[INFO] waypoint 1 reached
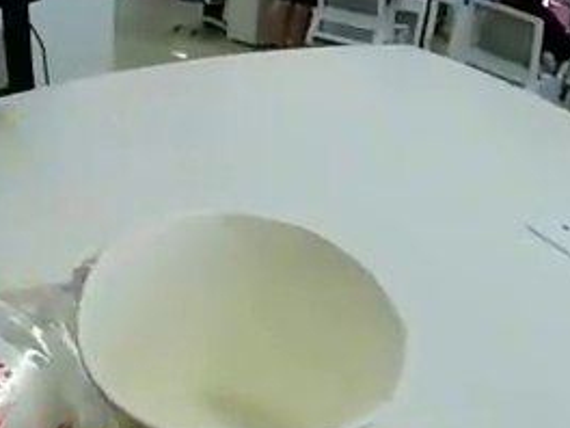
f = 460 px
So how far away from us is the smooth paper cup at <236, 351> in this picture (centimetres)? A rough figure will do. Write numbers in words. Eleven centimetres.
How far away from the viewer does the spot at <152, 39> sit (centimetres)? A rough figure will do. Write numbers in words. Three hundred eighty-two centimetres.
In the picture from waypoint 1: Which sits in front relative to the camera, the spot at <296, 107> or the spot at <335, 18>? The spot at <296, 107>.
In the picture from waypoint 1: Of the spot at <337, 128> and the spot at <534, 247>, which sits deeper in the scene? The spot at <337, 128>.
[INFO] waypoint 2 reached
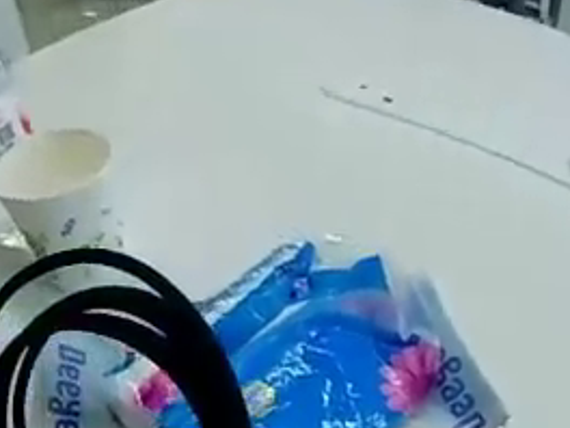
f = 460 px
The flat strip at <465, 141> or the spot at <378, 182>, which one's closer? The spot at <378, 182>.
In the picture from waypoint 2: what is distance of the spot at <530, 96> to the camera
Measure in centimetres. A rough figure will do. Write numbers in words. Forty-nine centimetres.
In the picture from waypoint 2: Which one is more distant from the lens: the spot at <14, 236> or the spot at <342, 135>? The spot at <342, 135>.
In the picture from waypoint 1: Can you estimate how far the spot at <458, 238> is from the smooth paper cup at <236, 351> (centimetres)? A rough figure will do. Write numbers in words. Twenty-two centimetres.
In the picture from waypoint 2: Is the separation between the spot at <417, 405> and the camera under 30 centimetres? Yes.
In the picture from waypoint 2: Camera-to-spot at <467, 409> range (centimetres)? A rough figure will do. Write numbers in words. Eighteen centimetres.
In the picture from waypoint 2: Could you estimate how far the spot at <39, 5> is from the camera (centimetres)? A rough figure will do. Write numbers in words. Three hundred fifty-six centimetres.
